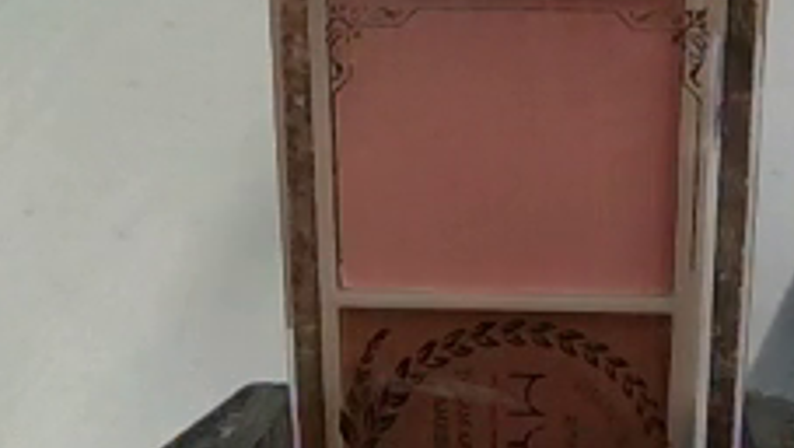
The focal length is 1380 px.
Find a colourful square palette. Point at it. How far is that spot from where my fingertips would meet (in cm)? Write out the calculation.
Where the fingertips would meet: pixel (519, 427), depth ≈ 14.9 cm
Colourful square palette: pixel (519, 120), depth ≈ 13.5 cm
Forward = object depth - fingertip depth = 13.5 - 14.9 = -1.4 cm
Right of the fingertips ≈ 0.1 cm
Down from the fingertips ≈ -3.2 cm
Total distance = √(forward² + right² + down²) = √((-1.4)² + 0.1² + (-3.2)²) = 3.5 cm
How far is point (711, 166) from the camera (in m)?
0.136
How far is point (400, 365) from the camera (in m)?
0.142
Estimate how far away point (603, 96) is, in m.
0.134
